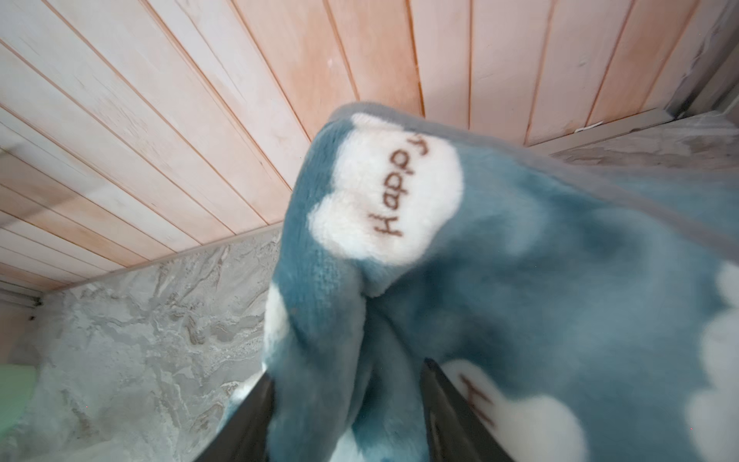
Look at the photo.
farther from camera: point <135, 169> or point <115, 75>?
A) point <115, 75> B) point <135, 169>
B
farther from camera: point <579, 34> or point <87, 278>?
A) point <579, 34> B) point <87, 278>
B
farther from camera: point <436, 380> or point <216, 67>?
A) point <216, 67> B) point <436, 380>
A
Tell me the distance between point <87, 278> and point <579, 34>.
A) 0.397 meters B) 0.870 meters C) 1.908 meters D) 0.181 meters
B
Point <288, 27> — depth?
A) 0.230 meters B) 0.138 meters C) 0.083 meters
A
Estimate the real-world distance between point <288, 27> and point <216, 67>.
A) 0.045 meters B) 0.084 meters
B
